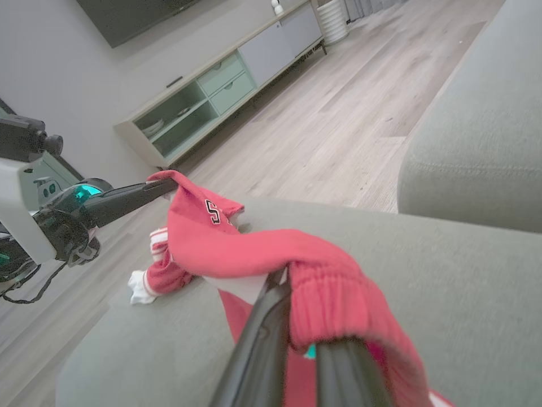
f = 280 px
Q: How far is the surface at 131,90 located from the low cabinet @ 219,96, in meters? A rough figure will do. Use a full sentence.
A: distance from the surface at 131,90 to the low cabinet @ 219,96 is roughly 0.6 m
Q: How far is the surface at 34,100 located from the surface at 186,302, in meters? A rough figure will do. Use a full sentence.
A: distance from the surface at 34,100 to the surface at 186,302 is roughly 2.1 m
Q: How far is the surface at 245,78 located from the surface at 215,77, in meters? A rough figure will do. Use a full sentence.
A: distance from the surface at 245,78 to the surface at 215,77 is roughly 0.3 m
